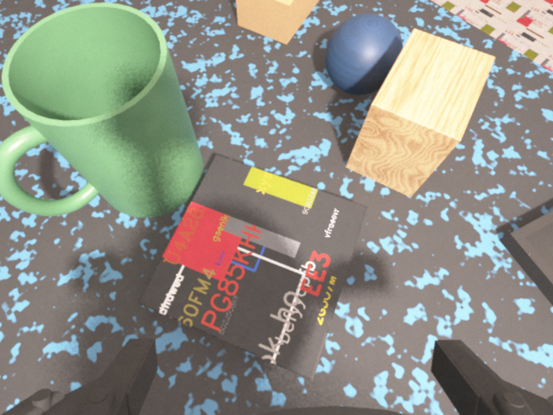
How much is the distance from point (x=349, y=370) to the box seen at (x=258, y=264)?
[A] 3.2 inches [B] 1.8 inches
Answer: A
Checking: how far is the mug seen at (x=92, y=82) from my camera right now?
[A] 5.2 inches [B] 8.4 inches
Answer: B
distance camera point (x=99, y=281)
[A] 6.1 inches [B] 8.9 inches
Answer: B
The box seen at (x=258, y=264) — depth?
[A] 4.7 inches [B] 14.7 inches [C] 8.3 inches
Answer: C
Looking at this photo, is the ball seen at (x=362, y=53) farther from the camera than the block seen at (x=419, y=111)?
[A] Yes [B] No
Answer: A
Need depth of point (x=189, y=250) from the camera.
[A] 40.0 inches [B] 18.4 inches [C] 8.4 inches
Answer: C
What is the distance between the camera and point (x=403, y=365)?
[A] 2.3 inches [B] 4.4 inches [C] 8.4 inches [D] 16.1 inches
Answer: C
